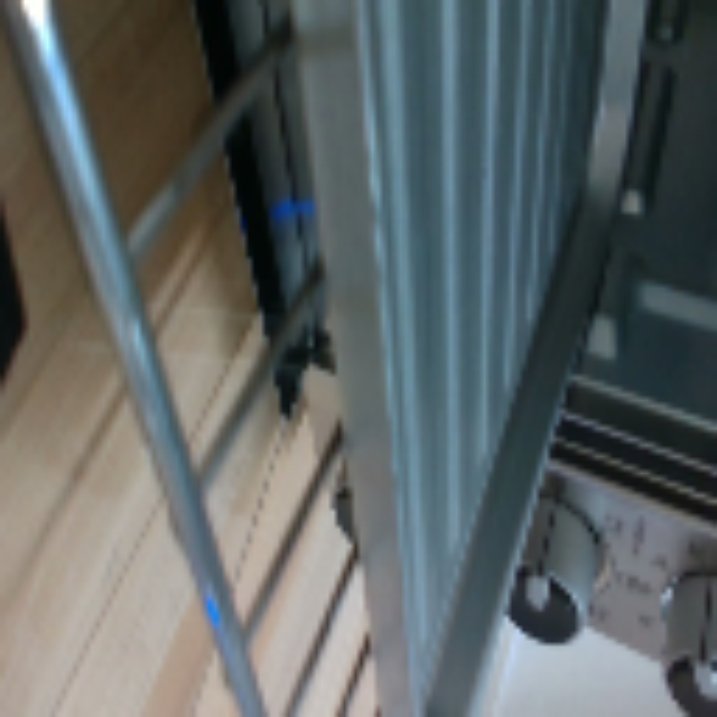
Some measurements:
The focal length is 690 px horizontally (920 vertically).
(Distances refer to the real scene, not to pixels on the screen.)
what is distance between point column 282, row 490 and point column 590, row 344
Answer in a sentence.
The distance is about 148 mm.
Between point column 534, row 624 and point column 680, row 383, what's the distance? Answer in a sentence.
They're about 77 mm apart.
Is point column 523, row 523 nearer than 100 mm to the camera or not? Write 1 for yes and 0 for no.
0
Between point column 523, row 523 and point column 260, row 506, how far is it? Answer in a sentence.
They're about 137 mm apart.
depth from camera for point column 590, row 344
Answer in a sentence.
That's 231 mm.
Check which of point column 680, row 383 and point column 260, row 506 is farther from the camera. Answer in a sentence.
That's point column 260, row 506.
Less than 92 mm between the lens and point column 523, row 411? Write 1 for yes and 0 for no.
0
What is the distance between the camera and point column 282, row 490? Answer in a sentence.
It's 315 mm away.
